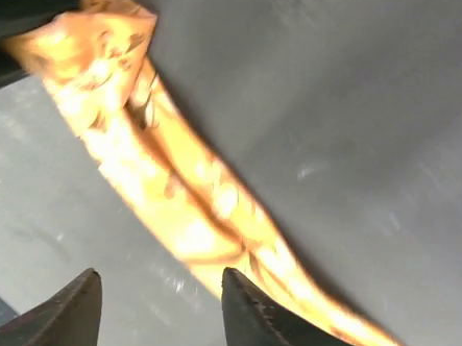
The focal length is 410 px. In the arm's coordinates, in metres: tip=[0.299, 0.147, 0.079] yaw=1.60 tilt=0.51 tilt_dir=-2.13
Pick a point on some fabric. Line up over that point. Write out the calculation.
Fabric: at (103, 83)
Going straight down, the gripper lands at: (218, 198)
Gap right in the picture ≈ -0.052 m
Gap up in the picture ≈ 0.051 m
Picture right, in the arm's axes = (cos(yaw), sin(yaw)) = (cos(1.60), sin(1.60)) = (-0.029, 1.000)
Picture up, in the arm's axes = (-sin(yaw), cos(yaw)) = (-1.000, -0.029)
Move = gap right × picture right + gap up × picture up = -0.052 × (-0.029, 1.000) + 0.051 × (-1.000, -0.029) = (-0.049, -0.053) m
Goal = tip + move = (0.299, 0.147) + (-0.049, -0.053) = (0.250, 0.094) m
Distance to move = √((-0.049)² + (-0.053)²) = 0.072 m
Lined up already (within 0.02 m)? 0.072 ≥ 0.02, so no
